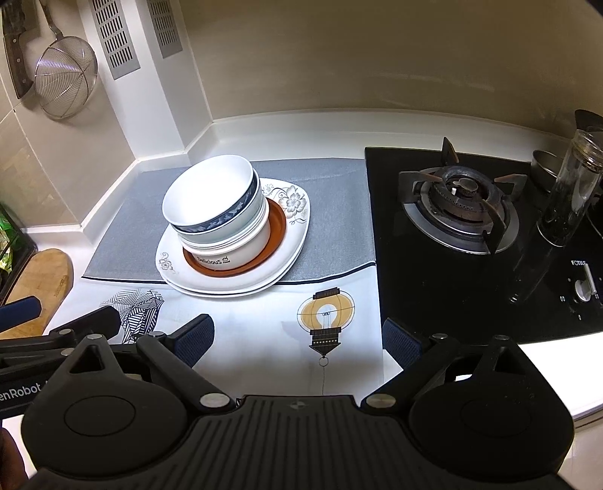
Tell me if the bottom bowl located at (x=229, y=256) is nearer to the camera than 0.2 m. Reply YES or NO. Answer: NO
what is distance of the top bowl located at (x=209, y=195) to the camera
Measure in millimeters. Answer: 334
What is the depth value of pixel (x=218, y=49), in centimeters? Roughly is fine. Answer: 49
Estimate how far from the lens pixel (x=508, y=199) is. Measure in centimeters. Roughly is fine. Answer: 37
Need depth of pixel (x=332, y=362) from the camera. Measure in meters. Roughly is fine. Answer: 0.27
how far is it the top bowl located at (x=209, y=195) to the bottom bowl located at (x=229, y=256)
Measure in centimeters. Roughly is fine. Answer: 8
